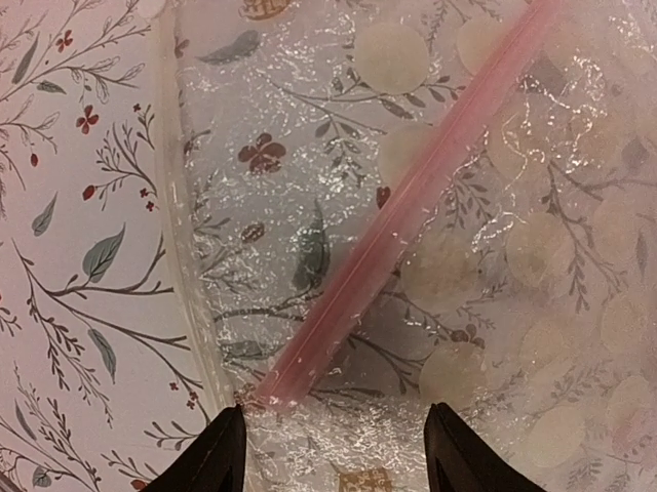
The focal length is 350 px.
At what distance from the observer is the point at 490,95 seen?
0.396 feet

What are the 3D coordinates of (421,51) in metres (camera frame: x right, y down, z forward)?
(0.036, -0.077, 0.122)

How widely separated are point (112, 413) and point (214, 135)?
13.8cm

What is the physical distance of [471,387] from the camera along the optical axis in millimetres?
123

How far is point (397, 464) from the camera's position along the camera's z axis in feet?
0.410

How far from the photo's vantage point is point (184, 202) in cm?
12.8

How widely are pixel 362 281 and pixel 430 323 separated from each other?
0.099 feet

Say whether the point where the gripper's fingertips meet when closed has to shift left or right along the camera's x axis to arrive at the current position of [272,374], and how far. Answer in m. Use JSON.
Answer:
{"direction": "left", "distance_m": 0.023}

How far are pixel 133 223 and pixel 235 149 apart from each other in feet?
0.175

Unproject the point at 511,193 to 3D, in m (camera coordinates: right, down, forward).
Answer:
(0.070, -0.020, 0.121)

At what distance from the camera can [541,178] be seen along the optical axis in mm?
120

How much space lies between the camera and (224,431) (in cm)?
7.7

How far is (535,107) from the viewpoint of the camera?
0.119 meters

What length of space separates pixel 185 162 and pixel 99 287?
0.226 ft

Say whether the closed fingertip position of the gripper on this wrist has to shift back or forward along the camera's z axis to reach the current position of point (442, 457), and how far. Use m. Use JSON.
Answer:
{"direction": "back", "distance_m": 0.017}

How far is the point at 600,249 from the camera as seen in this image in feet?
0.389

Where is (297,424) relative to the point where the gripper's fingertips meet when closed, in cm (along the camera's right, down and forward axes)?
(-1.4, 2.0, 3.4)

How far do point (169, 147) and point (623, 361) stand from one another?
0.225 metres

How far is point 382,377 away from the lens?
0.125 meters

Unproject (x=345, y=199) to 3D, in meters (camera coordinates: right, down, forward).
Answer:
(0.006, -0.016, 0.125)

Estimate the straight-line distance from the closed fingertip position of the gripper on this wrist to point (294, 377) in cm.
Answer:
3.7

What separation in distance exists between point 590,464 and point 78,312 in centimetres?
26.5
